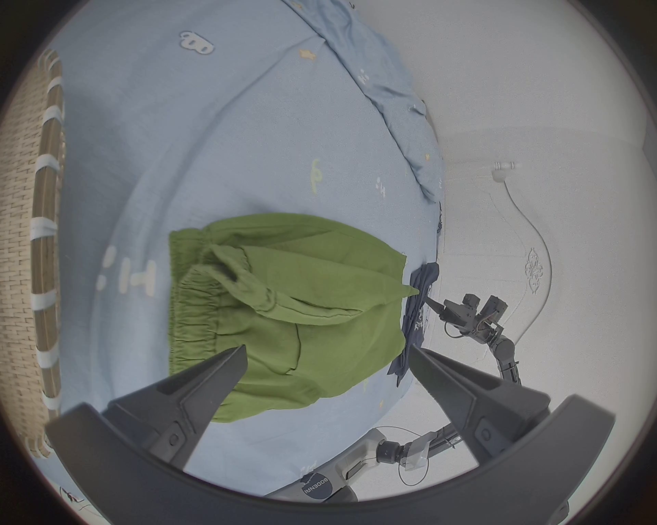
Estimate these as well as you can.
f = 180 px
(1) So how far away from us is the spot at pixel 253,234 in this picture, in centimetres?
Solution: About 15.1 centimetres from the camera.
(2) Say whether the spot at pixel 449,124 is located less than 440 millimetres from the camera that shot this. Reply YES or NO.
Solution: NO
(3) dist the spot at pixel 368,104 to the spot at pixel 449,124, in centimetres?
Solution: Roughly 139.2 centimetres.
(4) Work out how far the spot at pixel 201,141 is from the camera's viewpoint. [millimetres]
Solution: Maybe 119 millimetres.
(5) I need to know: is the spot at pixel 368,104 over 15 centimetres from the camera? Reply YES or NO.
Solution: YES
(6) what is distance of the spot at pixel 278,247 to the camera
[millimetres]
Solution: Around 178 millimetres.
